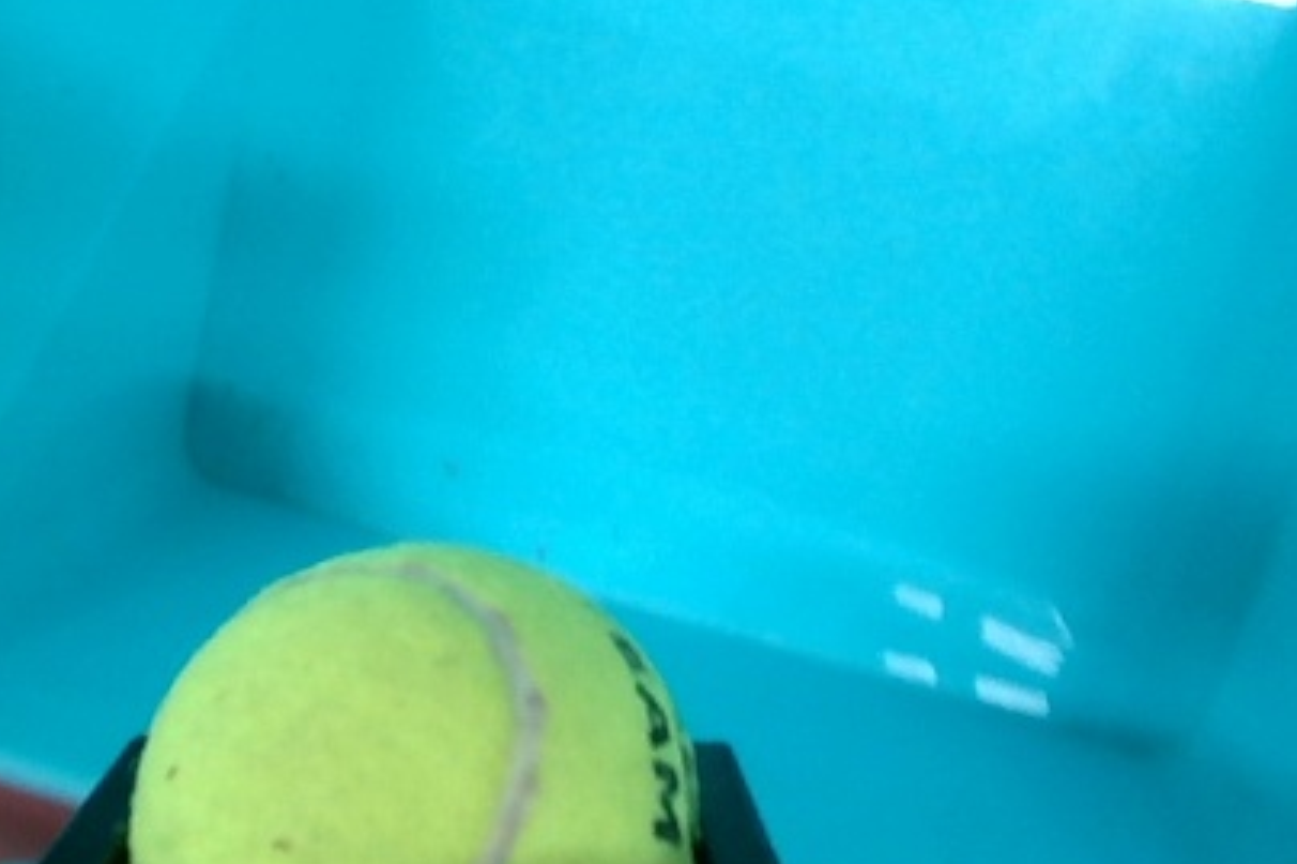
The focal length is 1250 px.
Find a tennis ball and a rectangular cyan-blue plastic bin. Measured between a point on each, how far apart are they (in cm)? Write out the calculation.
Tennis ball: pixel (418, 811), depth ≈ 11.7 cm
Rectangular cyan-blue plastic bin: pixel (817, 110), depth ≈ 24.4 cm
Offset across the image ≈ 11.3 cm
Depth offset = 24.4 - 11.7 = 12.7 cm
Distance = sqrt(offset across the image^2 + depth offset^2) = sqrt(11.3^2 + 12.7^2) = 17.0 cm
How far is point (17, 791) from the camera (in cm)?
19.5
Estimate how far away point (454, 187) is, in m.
0.257
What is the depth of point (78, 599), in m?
0.210
